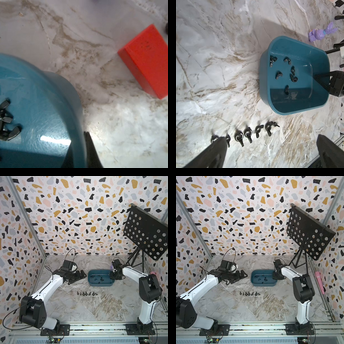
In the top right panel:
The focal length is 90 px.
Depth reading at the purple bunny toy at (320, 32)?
The camera is 331 mm from the purple bunny toy at (320, 32).
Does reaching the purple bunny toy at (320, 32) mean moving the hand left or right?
Hmm, right.
